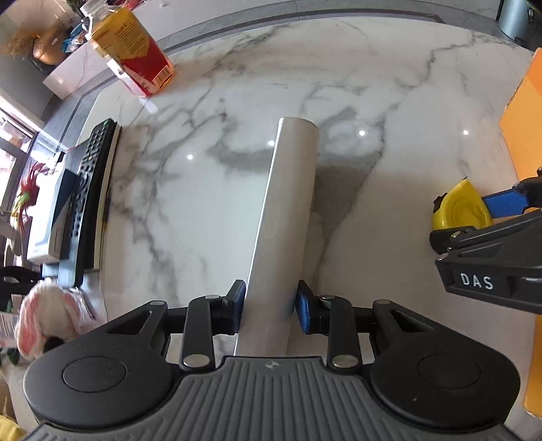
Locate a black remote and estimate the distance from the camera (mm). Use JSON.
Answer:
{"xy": [91, 189], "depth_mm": 231}

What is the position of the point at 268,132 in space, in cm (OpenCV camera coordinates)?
(-0.2, -8.5, 21.8)

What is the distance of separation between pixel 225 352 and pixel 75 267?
0.176 meters

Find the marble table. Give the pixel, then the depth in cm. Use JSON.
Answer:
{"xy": [203, 203], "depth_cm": 21.3}

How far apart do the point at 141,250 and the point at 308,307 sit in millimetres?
178

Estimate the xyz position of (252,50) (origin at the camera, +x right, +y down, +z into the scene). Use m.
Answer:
(-0.024, -0.226, 0.268)

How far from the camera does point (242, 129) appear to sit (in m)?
0.227

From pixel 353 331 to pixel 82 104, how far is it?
1.958m

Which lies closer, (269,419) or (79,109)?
(269,419)

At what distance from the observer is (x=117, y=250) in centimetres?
22.4

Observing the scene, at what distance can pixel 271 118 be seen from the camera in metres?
0.223

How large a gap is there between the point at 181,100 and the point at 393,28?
29.7 cm

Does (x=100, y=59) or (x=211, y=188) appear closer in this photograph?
(x=211, y=188)

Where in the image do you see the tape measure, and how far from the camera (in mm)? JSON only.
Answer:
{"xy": [460, 210], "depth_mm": 139}

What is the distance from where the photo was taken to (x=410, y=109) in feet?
0.631

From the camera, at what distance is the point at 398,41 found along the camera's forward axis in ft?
0.729

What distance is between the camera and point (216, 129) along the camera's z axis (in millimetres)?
236

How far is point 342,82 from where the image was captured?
0.218m

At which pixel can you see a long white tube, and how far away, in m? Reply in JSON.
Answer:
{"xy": [288, 210], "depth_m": 0.134}

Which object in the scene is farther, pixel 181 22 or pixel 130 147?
pixel 181 22

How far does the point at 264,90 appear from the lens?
9.35 inches

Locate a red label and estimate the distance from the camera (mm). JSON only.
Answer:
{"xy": [137, 62], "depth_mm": 233}
